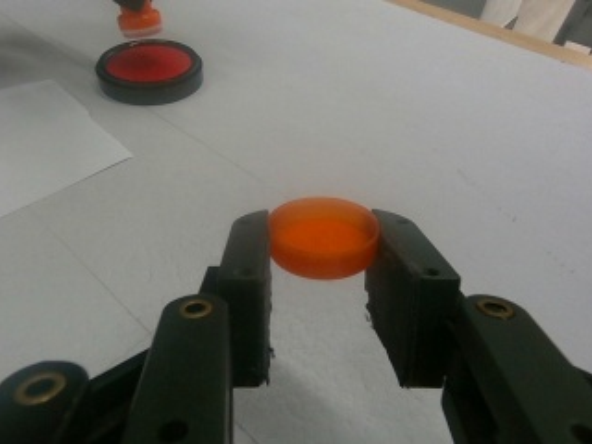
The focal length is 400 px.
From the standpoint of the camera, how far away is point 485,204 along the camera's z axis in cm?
21.4

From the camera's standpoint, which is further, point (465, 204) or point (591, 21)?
point (591, 21)

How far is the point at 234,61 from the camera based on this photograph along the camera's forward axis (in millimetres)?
300

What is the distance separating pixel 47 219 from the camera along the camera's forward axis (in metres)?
0.181

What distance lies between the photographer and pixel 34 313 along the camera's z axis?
0.149m

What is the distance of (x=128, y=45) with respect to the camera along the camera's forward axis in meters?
0.278

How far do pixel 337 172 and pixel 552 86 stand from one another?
0.693 ft

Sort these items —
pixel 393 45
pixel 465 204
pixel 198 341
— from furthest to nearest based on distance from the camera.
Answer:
pixel 393 45
pixel 465 204
pixel 198 341

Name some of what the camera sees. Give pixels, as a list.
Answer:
- shallow round orange plastic cap (322, 237)

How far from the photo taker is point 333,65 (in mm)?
307

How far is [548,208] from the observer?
0.216 metres

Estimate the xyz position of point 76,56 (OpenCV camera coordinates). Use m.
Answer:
(-0.160, -0.121, 0.287)

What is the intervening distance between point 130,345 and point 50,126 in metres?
0.154

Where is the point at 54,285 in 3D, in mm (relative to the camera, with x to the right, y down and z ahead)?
(-97, 26, 158)

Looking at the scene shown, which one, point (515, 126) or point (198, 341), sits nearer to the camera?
point (198, 341)

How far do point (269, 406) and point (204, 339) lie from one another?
86mm

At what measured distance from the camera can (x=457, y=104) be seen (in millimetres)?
282

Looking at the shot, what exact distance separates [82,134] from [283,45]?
177 mm
